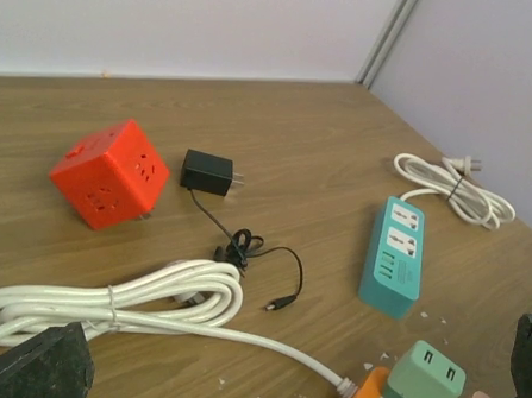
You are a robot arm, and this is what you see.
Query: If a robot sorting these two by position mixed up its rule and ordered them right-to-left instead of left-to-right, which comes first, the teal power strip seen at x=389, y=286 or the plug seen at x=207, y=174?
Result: the teal power strip
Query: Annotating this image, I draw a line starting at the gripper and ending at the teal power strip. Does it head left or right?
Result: right
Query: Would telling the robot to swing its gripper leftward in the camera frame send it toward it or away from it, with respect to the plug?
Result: toward it
